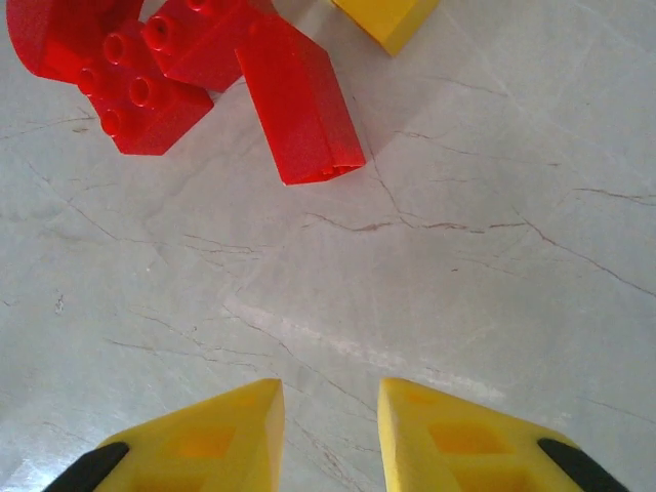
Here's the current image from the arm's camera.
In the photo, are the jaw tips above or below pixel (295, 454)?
Above
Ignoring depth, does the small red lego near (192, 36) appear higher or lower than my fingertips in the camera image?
Higher
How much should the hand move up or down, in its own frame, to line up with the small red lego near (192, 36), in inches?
Up 3.0 in
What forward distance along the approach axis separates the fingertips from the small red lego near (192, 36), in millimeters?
About 56 mm
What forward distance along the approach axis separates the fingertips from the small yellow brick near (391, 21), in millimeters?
About 51 mm
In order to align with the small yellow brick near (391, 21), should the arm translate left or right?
Right
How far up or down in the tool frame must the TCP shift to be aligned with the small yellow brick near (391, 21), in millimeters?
Up 79 mm
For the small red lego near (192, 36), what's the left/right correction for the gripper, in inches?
Left 1.5 in
